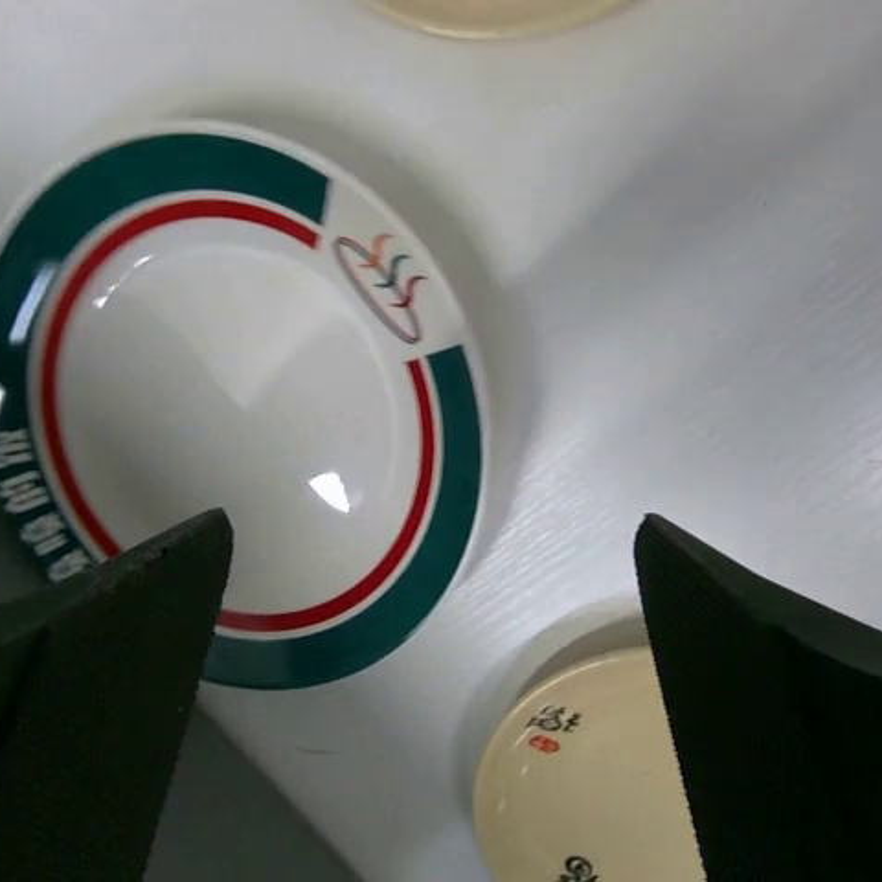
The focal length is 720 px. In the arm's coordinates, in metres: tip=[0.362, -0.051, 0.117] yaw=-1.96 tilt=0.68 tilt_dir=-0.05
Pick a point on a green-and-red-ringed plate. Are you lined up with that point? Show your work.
Green-and-red-ringed plate: pixel (232, 395)
Where the gripper would land if lowered straight down: (521, 428)
Error right in the image ~ -0.105 m
Error up in the image ~ 0.007 m
Image right, in the arm's axes = (cos(yaw), sin(yaw)) = (cos(-1.96), sin(-1.96)) = (-0.379, -0.925)
Image up, in the arm's axes = (-sin(yaw), cos(yaw)) = (0.925, -0.379)
Move = error right * image right + error up * image up = -0.105 * (-0.379, -0.925) + 0.007 * (0.925, -0.379) = (0.046, 0.094) m
Target = tip + move = (0.362, -0.051) + (0.046, 0.094) = (0.408, 0.043) m
Distance to move = sqrt(0.046**2 + 0.094**2) = 0.105 m
Lined up (within 0.02 m)? 0.105 >= 0.02, so no
